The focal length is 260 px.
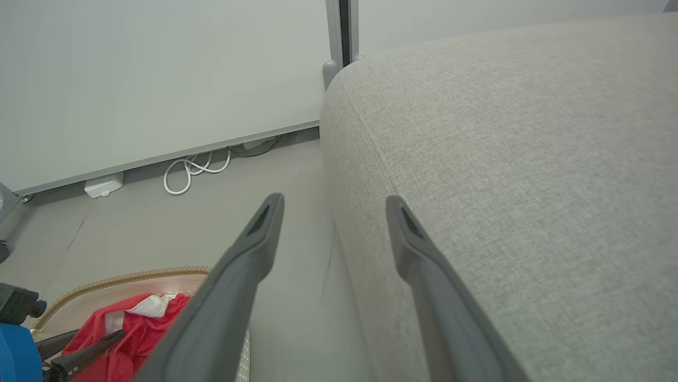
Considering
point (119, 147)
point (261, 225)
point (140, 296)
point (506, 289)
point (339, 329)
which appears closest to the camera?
point (261, 225)

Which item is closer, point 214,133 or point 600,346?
point 600,346

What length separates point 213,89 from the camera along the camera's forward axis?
2.038 ft

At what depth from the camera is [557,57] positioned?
270 millimetres

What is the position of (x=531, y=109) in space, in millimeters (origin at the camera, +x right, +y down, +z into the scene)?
(162, -66, 211)

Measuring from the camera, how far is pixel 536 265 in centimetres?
13.4

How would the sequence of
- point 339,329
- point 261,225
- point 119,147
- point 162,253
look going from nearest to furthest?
point 261,225, point 339,329, point 162,253, point 119,147

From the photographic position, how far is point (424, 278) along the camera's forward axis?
2.66 inches

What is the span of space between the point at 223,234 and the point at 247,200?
108 millimetres

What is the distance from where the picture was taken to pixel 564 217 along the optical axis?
145 millimetres

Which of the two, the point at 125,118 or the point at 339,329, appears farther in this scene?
the point at 125,118

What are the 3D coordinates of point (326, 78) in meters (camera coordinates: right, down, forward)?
(-0.031, -0.285, 0.671)

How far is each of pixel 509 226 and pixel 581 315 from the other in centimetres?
5.3

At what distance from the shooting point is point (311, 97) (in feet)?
2.310

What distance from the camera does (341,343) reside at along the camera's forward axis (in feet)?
1.402

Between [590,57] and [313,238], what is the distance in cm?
51.9

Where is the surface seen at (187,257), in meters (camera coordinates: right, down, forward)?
(-0.335, 0.154, 0.566)

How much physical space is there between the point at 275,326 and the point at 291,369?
0.247 feet

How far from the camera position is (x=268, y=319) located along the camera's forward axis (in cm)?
46.4

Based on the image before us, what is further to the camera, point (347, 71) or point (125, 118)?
point (125, 118)

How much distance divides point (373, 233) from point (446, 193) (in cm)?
6.6

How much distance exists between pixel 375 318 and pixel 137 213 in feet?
2.379

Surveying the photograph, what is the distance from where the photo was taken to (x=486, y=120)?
211 mm
